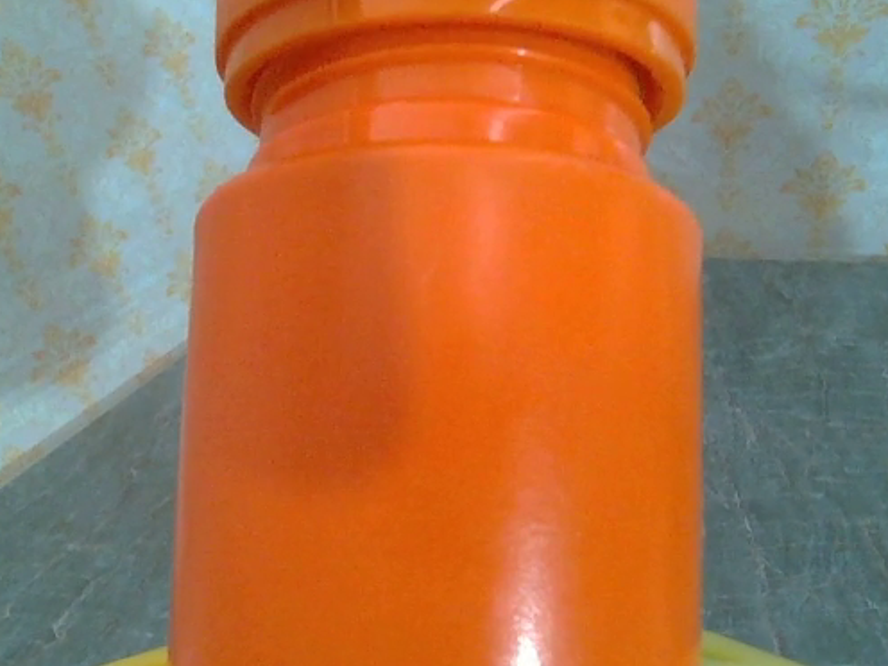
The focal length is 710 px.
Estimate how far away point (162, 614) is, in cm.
34.5
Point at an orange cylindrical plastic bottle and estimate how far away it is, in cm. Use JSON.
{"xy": [437, 606], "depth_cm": 5.1}
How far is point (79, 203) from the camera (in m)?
0.55
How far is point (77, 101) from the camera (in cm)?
53.4
